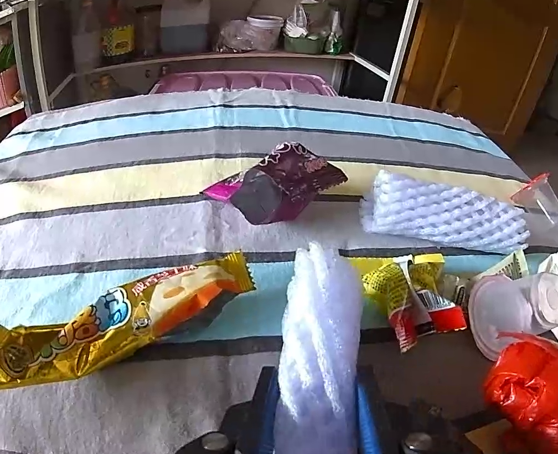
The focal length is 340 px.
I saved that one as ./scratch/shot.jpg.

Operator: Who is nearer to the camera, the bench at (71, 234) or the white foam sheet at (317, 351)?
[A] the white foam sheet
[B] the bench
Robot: A
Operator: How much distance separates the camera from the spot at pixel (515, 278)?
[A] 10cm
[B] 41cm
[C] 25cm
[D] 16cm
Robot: D
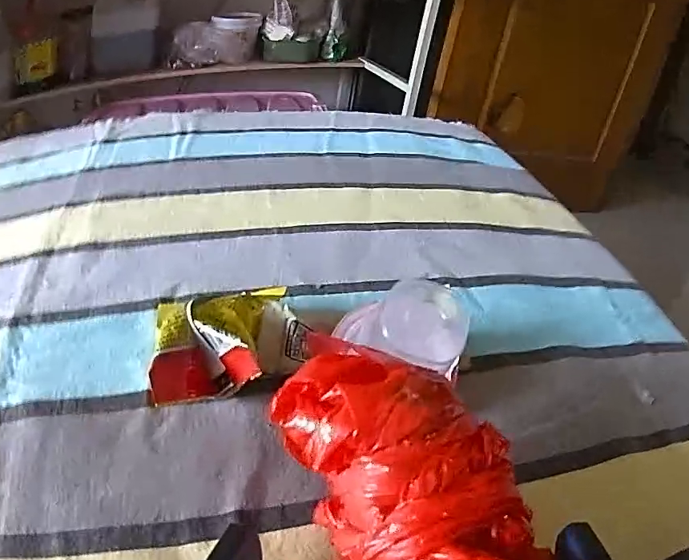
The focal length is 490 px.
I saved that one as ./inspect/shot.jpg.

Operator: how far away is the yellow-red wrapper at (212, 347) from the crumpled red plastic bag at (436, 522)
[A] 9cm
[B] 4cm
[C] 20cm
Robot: A
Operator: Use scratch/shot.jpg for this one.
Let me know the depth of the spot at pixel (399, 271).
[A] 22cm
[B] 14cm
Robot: B
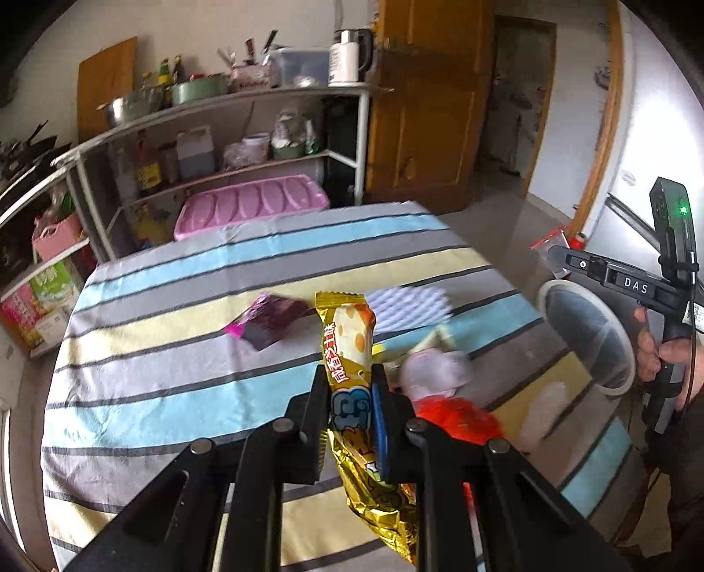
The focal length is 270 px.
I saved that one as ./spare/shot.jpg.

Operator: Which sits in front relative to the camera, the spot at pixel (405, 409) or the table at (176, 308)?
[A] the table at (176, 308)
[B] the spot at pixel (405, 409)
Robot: B
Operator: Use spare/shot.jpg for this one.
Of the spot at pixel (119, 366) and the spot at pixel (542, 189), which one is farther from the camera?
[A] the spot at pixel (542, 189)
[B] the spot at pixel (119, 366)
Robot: A
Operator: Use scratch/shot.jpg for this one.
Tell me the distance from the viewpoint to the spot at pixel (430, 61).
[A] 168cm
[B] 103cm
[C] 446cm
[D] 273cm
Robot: B
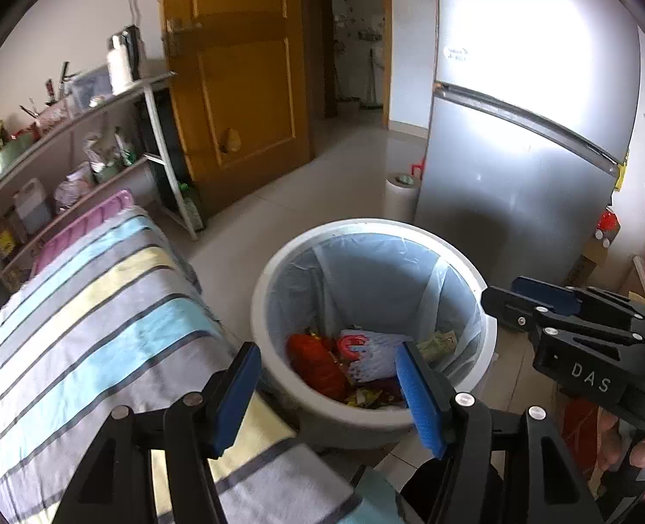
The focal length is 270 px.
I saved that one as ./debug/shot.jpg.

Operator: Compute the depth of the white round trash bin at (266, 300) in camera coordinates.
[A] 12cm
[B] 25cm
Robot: B
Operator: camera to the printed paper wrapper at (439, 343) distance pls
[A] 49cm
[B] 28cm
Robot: B
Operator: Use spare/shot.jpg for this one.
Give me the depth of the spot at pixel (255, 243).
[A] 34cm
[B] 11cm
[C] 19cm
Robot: A
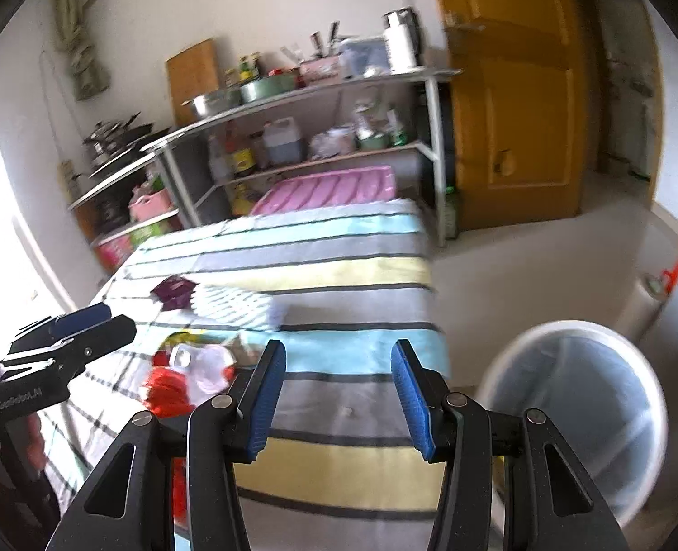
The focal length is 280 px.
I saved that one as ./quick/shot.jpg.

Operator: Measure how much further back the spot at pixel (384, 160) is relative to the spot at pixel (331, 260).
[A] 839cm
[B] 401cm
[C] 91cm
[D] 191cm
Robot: C
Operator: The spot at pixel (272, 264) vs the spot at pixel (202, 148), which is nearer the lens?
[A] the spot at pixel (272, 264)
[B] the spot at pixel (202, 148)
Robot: A
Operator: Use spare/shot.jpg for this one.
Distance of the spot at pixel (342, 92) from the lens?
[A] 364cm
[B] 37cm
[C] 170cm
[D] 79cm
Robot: D
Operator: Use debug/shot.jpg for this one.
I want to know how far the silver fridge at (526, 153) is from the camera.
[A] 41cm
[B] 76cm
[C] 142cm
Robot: A
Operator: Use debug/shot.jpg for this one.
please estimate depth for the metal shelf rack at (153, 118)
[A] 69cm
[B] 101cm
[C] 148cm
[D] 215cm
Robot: A
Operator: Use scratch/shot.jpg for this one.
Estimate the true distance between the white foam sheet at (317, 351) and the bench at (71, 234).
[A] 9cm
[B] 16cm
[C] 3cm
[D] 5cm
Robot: B
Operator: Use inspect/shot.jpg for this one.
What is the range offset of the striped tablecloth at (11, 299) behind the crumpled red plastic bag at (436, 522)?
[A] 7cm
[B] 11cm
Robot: B
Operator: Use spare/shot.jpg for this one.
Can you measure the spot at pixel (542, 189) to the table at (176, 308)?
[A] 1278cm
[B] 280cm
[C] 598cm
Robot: B
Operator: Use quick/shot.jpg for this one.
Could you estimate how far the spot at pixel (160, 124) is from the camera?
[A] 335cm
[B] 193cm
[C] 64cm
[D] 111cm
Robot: D
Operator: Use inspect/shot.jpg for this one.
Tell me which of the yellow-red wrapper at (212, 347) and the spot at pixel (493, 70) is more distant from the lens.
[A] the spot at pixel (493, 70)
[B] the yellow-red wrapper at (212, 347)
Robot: A
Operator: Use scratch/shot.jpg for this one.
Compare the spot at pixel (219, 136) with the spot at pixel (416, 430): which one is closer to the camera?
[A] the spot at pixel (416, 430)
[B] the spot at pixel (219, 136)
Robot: A
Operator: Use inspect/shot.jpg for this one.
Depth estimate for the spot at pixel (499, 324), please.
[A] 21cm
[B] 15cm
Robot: A
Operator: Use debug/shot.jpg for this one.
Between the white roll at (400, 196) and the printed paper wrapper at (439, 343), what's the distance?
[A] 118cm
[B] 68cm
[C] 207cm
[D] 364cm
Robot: B
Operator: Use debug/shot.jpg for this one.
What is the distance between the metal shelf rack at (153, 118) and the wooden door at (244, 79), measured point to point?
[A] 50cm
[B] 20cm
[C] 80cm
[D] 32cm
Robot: A
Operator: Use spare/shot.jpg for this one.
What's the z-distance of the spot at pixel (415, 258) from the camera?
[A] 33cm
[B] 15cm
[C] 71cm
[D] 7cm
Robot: A
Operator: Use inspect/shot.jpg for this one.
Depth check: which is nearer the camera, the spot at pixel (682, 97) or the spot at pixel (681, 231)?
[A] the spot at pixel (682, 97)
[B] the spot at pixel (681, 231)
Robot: B
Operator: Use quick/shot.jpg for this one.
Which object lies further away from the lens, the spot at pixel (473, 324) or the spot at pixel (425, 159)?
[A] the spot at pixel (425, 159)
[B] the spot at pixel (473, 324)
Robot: A
